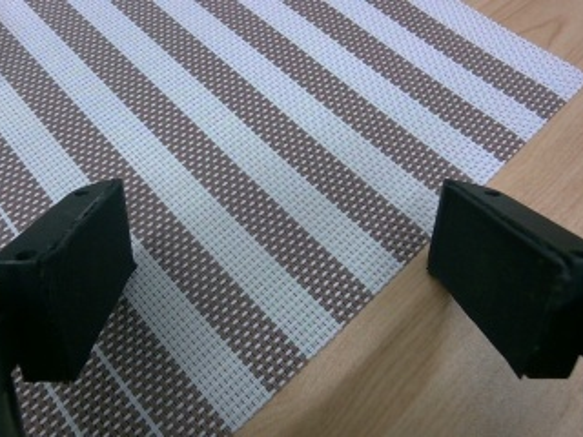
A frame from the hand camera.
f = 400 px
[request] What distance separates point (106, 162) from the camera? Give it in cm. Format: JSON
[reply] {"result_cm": 10.6}
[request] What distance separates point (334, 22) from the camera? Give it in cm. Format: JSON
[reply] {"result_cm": 13.7}
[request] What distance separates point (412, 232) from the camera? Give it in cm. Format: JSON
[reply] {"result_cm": 10.6}
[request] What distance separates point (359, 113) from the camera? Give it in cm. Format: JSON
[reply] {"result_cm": 12.1}
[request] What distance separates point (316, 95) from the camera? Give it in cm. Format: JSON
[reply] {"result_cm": 12.3}
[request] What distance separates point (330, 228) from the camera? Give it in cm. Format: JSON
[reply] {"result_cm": 10.4}
